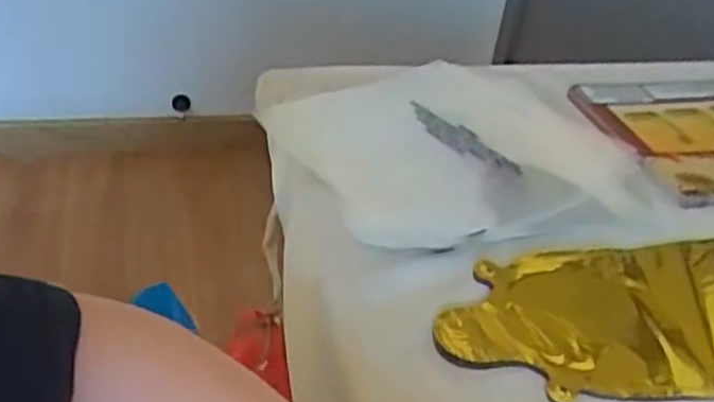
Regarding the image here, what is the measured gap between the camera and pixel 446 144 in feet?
2.032

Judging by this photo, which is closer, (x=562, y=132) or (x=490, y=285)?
(x=490, y=285)

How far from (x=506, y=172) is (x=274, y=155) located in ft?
0.552

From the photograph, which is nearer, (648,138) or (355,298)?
(355,298)

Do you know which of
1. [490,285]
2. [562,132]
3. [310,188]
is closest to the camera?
[490,285]

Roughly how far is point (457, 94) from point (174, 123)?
4.433ft

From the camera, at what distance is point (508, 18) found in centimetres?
208.9

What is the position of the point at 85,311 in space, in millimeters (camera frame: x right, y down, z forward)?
(-119, 48, 341)

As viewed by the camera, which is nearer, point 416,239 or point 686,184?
point 416,239

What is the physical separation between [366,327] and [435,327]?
37mm

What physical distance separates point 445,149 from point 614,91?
20.6 cm

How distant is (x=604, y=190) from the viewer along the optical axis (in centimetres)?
57.2

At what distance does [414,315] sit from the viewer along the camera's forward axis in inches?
17.72

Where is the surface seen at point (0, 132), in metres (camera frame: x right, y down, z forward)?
(-0.884, -0.170, 1.939)

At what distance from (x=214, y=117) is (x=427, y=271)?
1.499m

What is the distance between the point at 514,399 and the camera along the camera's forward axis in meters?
0.408

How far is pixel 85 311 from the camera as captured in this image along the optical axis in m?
0.341

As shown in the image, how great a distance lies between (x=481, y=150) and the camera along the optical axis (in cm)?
61.2

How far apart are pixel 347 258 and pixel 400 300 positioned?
46 millimetres

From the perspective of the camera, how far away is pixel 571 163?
61.2cm

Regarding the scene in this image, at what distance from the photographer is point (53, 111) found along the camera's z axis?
2.019 metres

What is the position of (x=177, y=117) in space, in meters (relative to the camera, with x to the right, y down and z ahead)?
(-0.437, -0.202, 1.932)

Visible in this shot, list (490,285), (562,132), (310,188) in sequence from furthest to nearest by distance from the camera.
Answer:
(562,132) → (310,188) → (490,285)
